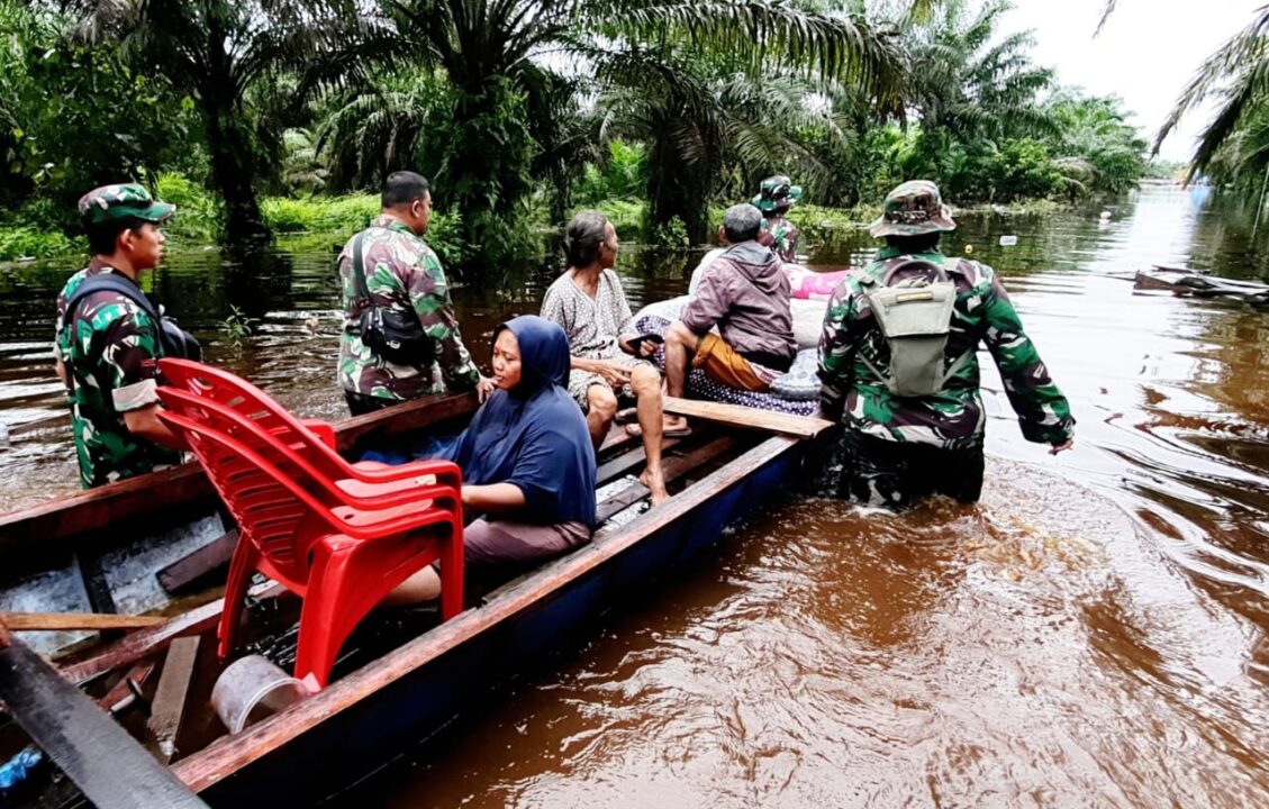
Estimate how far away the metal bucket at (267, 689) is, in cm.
197.7
